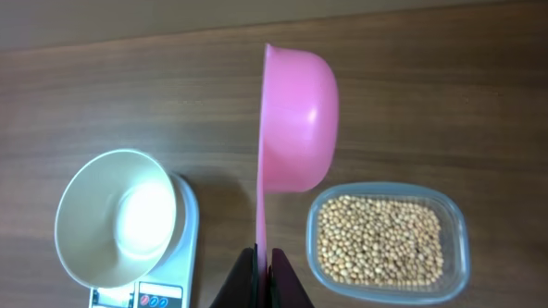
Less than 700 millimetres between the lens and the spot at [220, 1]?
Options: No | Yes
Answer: Yes
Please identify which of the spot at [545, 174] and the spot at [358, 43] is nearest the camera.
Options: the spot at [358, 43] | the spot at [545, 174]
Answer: the spot at [545, 174]
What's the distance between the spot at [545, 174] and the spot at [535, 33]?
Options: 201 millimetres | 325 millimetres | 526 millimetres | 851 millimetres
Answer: 201 millimetres
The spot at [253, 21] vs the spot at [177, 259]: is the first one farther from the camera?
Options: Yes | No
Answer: Yes
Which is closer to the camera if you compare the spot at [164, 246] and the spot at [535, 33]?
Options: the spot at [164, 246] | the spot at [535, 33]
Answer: the spot at [164, 246]
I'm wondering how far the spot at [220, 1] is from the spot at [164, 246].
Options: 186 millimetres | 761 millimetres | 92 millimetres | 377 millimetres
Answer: 377 millimetres
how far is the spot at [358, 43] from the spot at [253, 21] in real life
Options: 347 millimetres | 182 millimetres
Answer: 182 millimetres
